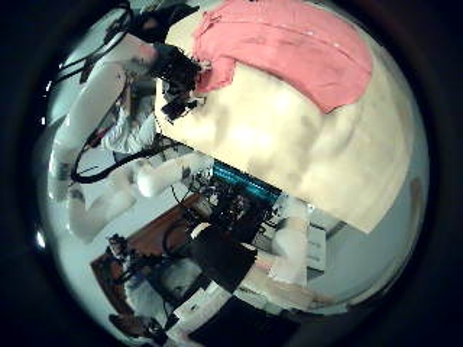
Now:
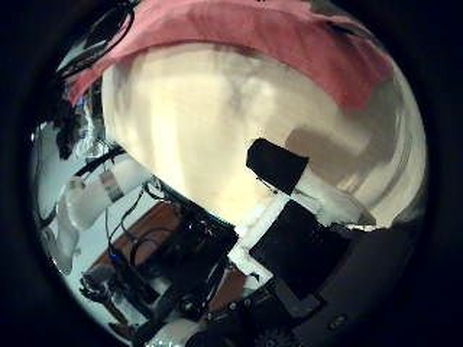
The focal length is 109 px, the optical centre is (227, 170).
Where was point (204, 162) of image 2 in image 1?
[263, 149]
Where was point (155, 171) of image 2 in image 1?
[224, 157]
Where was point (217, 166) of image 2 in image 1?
[269, 151]
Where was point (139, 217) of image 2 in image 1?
[161, 213]
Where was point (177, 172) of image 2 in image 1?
[244, 156]
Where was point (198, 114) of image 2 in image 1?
[265, 131]
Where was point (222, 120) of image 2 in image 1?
[274, 134]
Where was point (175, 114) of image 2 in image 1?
[252, 129]
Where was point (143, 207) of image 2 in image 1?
[166, 205]
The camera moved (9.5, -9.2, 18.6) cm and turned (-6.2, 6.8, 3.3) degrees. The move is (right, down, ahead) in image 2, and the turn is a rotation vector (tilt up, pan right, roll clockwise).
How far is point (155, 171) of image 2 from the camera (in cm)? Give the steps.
Same point in image 1: (224, 157)
Lens distortion: too large to triangulate
Depth by eye ≈ 21.6 cm
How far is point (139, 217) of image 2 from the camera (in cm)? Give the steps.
Same point in image 1: (161, 213)
Lens distortion: too large to triangulate
Depth by eye ≈ 116.2 cm
